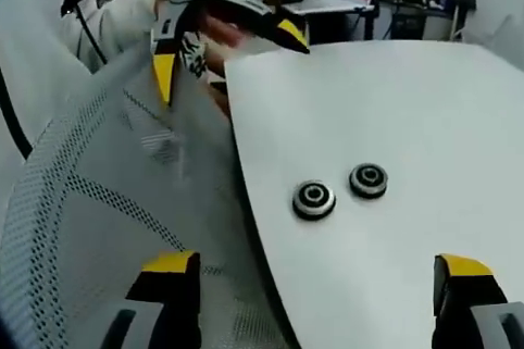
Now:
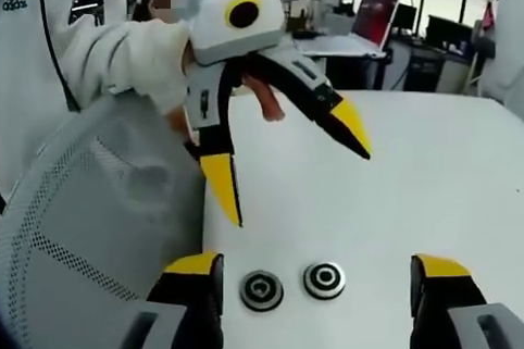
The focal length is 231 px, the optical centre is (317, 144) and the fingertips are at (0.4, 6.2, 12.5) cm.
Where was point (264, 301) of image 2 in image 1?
[319, 206]
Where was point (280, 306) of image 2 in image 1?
[332, 212]
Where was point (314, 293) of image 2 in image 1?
[362, 191]
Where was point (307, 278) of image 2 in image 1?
[353, 179]
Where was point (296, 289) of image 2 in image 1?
[344, 192]
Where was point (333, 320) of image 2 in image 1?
[380, 220]
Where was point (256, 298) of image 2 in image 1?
[311, 204]
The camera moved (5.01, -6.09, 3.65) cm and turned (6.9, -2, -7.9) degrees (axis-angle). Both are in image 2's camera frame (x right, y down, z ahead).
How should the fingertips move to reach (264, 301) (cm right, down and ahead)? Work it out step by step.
In image 1: (319, 206)
Lens distortion: too large to triangulate
Estimated depth: about 17.6 cm
Right of the camera: about -5.0 cm
Down from the camera: about 14.7 cm
Offset = (right, down, depth) - fingertips = (-5.0, 14.7, 17.6) - (0.4, 6.2, 12.5) = (-5.4, 8.5, 5.1) cm
Is that point where the fingertips would close? no
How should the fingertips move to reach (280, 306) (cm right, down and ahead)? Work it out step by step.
In image 1: (332, 212)
Lens distortion: too large to triangulate
Estimated depth: about 18.8 cm
Right of the camera: about -3.8 cm
Down from the camera: about 16.3 cm
Offset = (right, down, depth) - fingertips = (-3.8, 16.3, 18.8) - (0.4, 6.2, 12.5) = (-4.2, 10.1, 6.3) cm
Is that point where the fingertips would close? no
